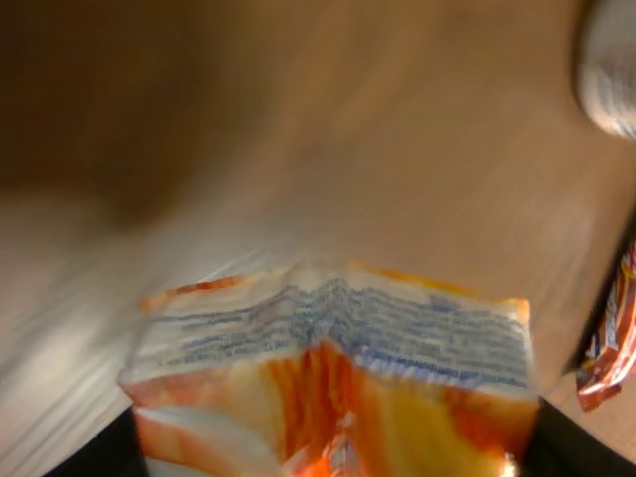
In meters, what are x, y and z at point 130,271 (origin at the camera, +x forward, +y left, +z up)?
(0.134, 0.053, -0.009)

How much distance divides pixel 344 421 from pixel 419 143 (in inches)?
4.79

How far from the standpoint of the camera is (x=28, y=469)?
5.46 inches

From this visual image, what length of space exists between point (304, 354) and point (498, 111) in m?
0.150

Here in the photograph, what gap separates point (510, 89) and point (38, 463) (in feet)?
0.670

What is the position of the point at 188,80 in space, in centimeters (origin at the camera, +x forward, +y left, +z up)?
(12.5, 3.4, 4.2)

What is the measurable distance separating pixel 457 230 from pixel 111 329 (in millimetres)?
133

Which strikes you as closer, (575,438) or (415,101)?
(575,438)

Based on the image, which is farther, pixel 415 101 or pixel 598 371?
pixel 598 371

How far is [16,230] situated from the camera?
11.7 cm

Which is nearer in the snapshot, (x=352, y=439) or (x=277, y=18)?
(x=352, y=439)

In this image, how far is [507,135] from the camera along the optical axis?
0.619 feet

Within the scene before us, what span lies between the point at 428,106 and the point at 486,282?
3.53 inches

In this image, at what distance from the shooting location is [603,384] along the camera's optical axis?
0.272 m

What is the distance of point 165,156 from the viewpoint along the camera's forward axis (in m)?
0.128

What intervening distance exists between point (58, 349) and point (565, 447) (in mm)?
126

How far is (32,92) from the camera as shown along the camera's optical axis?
0.358 ft

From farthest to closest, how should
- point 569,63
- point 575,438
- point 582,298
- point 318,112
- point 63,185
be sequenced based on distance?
1. point 582,298
2. point 569,63
3. point 318,112
4. point 63,185
5. point 575,438

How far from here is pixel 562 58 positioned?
0.620ft

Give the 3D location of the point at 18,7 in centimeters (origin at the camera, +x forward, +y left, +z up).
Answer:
(10.3, 6.6, 5.1)

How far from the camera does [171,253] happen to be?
138 millimetres

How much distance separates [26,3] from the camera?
0.338ft

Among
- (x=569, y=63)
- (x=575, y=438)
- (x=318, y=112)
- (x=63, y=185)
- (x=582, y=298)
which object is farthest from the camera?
(x=582, y=298)
